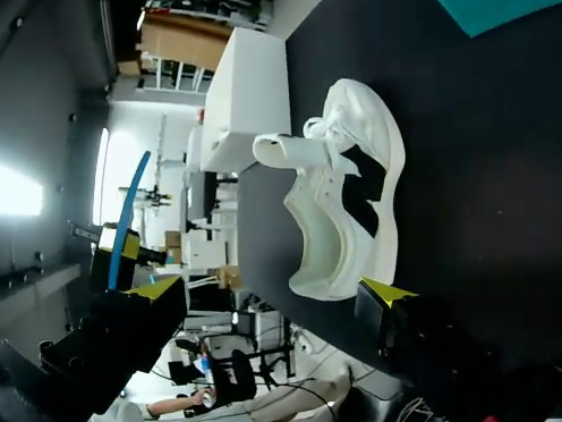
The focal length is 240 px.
The distance between the camera and pixel 184,231 comes out to 9.5 feet.
Between pixel 392,185 and pixel 100,82, the one that lies farther from the camera is pixel 100,82.
Going straight from pixel 100,82 to pixel 111,119 covers 3.0 feet.
Between pixel 333,192 and pixel 172,100, the one lying at greater depth is pixel 172,100.
The estimated depth of pixel 111,119 from the camera is 12.5 feet.
In camera coordinates, pixel 422,116 has a depth of 0.8 feet.
